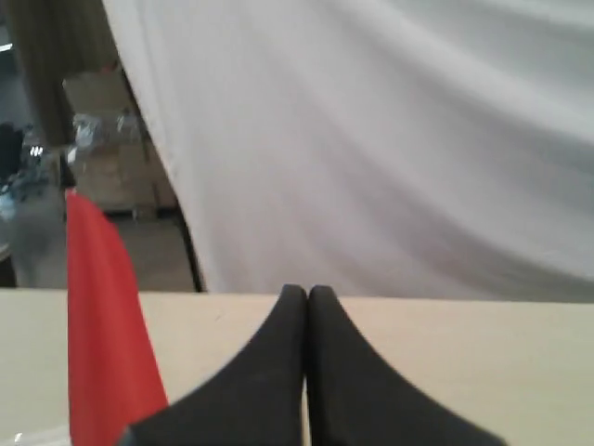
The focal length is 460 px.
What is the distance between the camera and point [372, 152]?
Around 114cm
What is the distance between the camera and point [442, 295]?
Around 115cm
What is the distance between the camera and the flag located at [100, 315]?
Around 29cm
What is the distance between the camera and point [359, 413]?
Around 6cm
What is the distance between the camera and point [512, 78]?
Around 99cm
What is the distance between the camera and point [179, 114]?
Around 132cm
